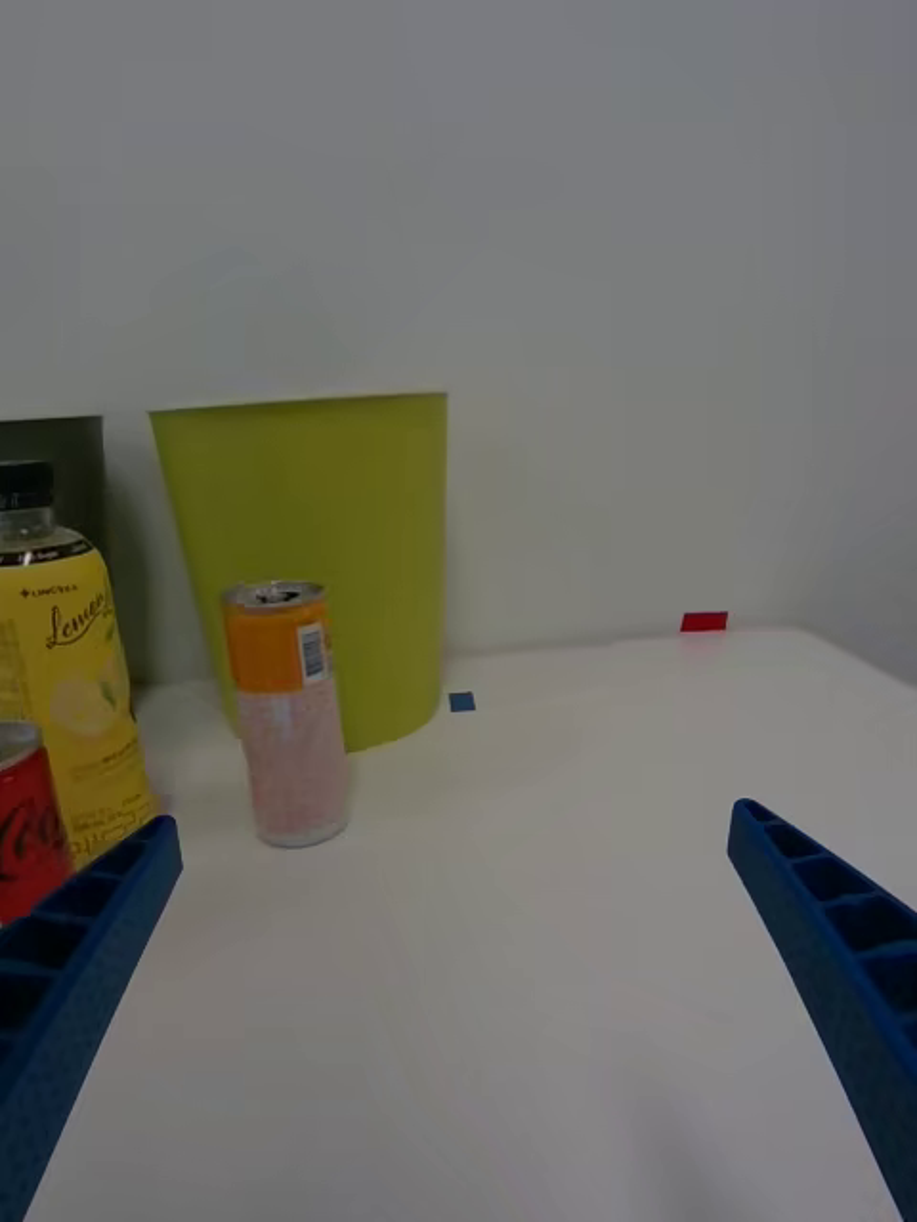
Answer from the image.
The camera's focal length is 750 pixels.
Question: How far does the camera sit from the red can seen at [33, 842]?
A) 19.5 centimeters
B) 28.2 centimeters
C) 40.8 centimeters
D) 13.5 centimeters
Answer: B

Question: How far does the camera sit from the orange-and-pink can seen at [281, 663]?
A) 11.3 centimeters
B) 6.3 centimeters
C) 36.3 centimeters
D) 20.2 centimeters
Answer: C

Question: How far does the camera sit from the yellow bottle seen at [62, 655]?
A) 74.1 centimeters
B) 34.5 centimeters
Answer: B

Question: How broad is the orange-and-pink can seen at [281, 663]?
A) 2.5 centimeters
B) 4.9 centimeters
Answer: B

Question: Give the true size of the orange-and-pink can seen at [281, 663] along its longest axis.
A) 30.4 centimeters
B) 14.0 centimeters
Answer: B

